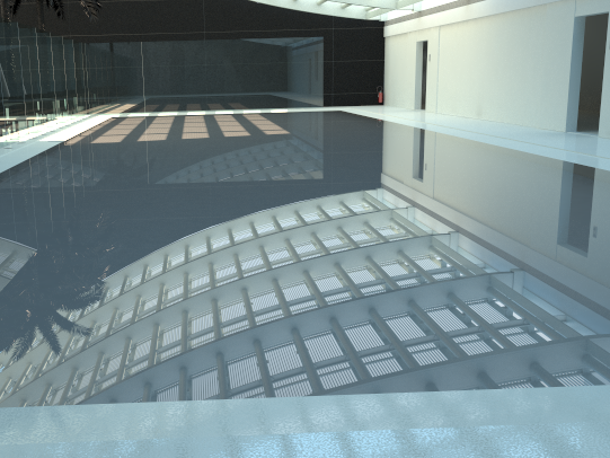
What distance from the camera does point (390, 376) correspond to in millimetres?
4600

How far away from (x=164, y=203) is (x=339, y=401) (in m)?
7.37

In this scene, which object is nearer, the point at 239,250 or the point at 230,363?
the point at 230,363

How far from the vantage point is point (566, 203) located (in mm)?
10674

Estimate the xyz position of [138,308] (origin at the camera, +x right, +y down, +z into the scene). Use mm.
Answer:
(-1032, 485, 6053)

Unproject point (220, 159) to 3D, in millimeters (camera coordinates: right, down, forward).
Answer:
(-1458, -1162, 17244)

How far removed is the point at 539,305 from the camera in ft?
19.8

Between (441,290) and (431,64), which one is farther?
(431,64)

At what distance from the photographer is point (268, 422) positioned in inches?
154

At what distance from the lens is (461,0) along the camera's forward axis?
3006cm

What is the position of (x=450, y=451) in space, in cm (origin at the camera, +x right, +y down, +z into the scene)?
(53, 80, 352)

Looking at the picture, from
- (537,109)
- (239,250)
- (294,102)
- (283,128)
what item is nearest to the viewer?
(239,250)

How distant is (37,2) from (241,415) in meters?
35.4

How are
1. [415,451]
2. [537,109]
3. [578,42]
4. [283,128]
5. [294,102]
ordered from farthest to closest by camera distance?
[294,102] > [283,128] > [537,109] > [578,42] > [415,451]

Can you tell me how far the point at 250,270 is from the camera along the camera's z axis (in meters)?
7.26

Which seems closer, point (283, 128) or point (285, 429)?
point (285, 429)

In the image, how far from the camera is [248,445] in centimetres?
358

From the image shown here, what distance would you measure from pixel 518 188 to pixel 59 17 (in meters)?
30.4

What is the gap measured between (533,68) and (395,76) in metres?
16.2

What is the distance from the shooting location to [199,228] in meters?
9.36

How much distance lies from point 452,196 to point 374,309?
18.6ft

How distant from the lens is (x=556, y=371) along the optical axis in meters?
4.66

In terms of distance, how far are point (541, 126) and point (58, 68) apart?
15.2 m
